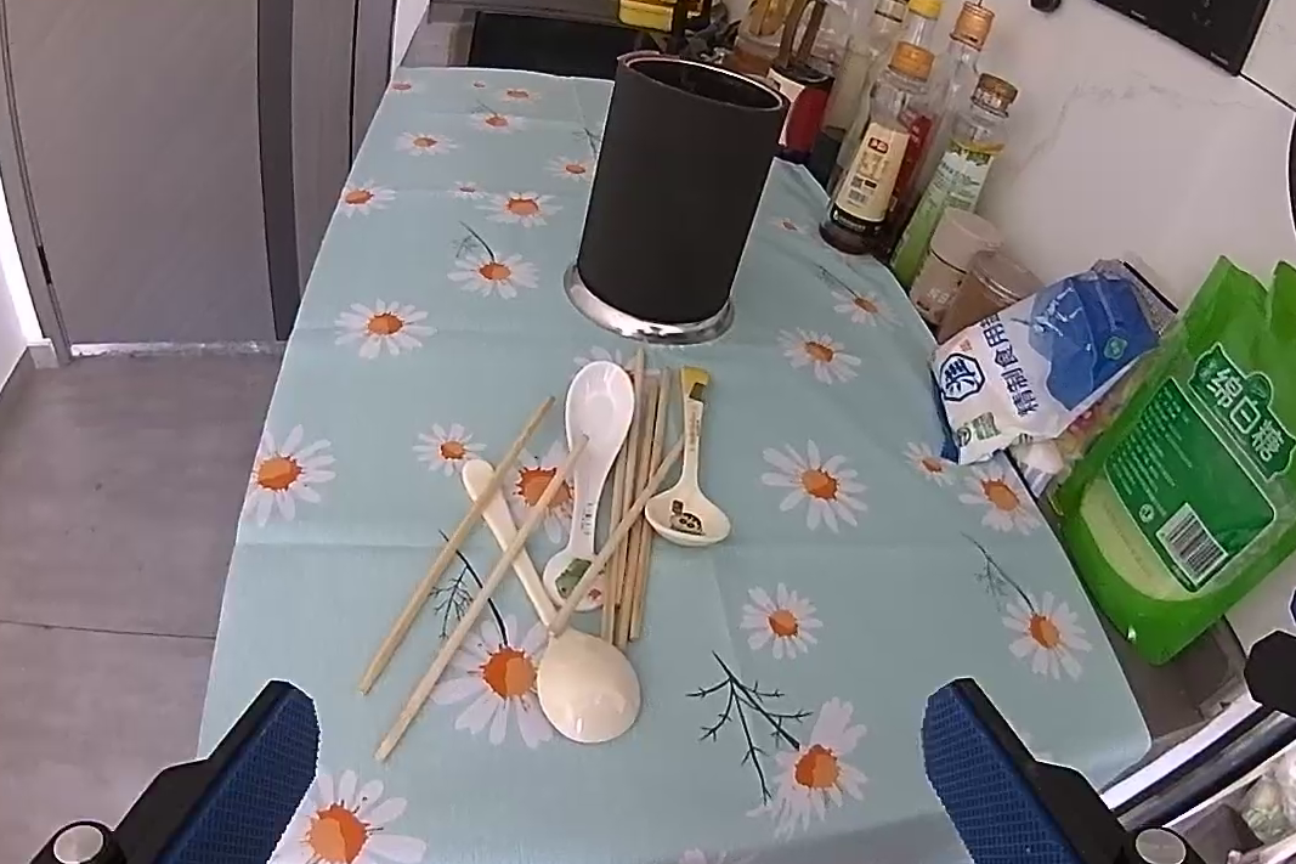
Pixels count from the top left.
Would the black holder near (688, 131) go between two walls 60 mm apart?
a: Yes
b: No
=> b: No
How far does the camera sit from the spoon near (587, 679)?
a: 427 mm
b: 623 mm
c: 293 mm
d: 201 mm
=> c: 293 mm
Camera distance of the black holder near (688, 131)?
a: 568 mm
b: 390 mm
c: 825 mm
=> b: 390 mm
